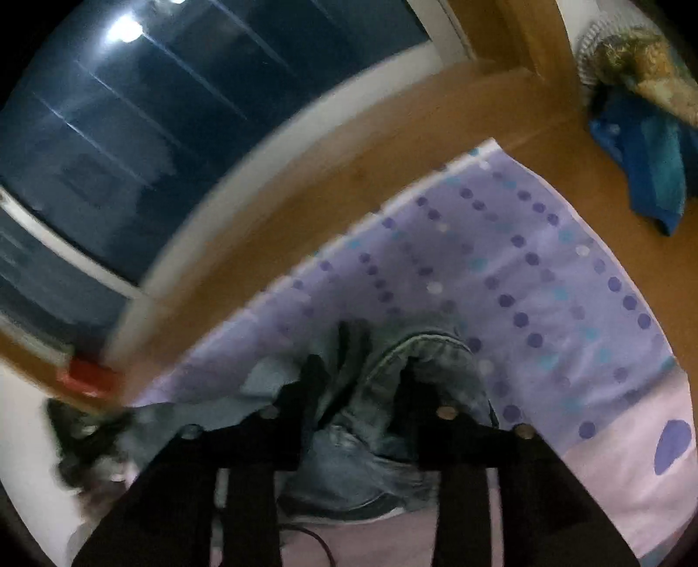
Give an estimate of the distance between the spot at [519, 333] and the spot at [323, 493]. (in centimeters)
Answer:
16.5 centimetres
From this vantage point, how far off is the spot at [495, 374] in centimeters?
Answer:
16.2 centimetres
What depth does the camera see the spot at [269, 425] at in centimeters?
Answer:
7.6 centimetres
What's the straight distance from the spot at [446, 315] over to the spot at [254, 445] in centimeters?
Answer:
16.9 centimetres
How far away does the spot at [458, 319] sit from the point where this was shot in centimeters?
Answer:
19.3 centimetres
Hey, which is nearer the camera, the spot at [323, 493] or the spot at [519, 333]?
Answer:
the spot at [323, 493]
Tell me how far into the scene the spot at [446, 315] sits, measured from the camera. (in centimeters)
Answer:
19.8 centimetres
